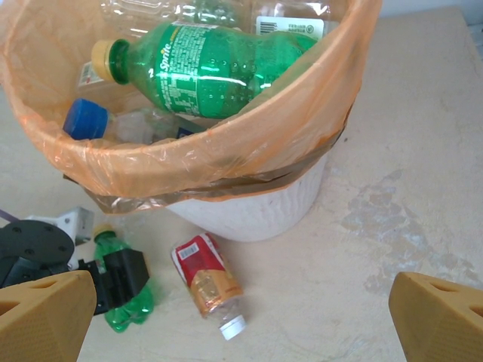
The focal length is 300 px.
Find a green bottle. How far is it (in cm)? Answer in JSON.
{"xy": [195, 69], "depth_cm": 18.1}
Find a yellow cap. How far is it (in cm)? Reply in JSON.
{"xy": [101, 49], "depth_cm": 21.2}
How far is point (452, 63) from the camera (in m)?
0.472
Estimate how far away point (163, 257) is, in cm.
44.4
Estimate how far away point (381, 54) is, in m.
0.509
